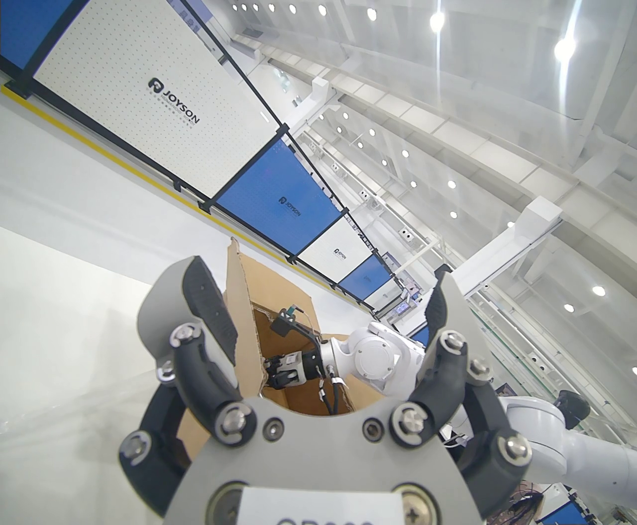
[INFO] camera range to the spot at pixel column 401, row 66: 307.6 in
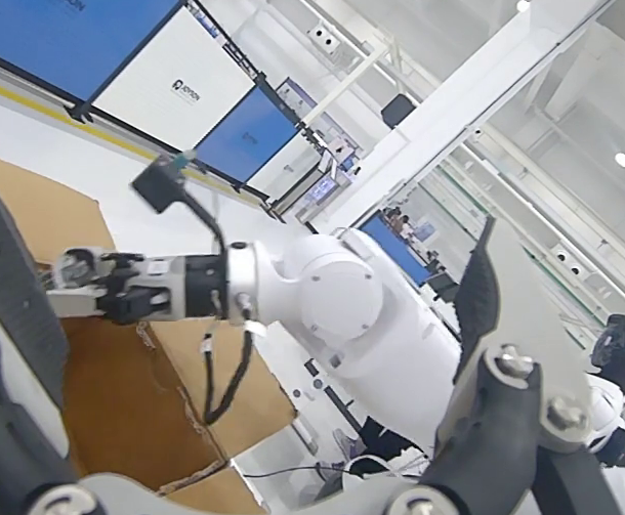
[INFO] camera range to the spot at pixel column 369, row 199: 322.1 in
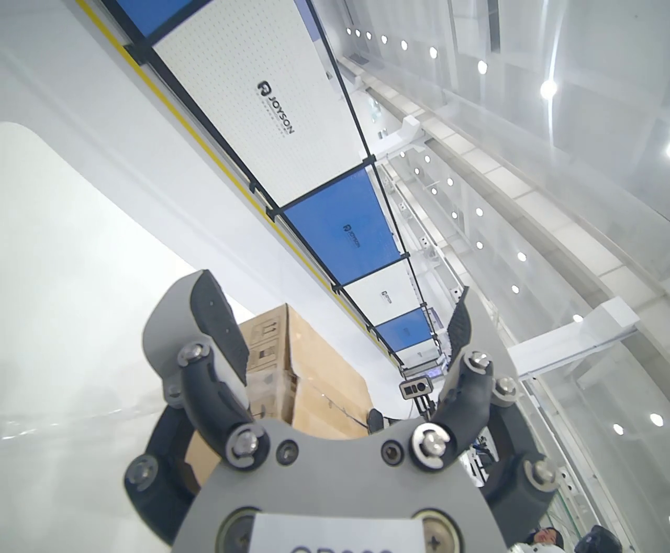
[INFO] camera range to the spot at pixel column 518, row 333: 324.8 in
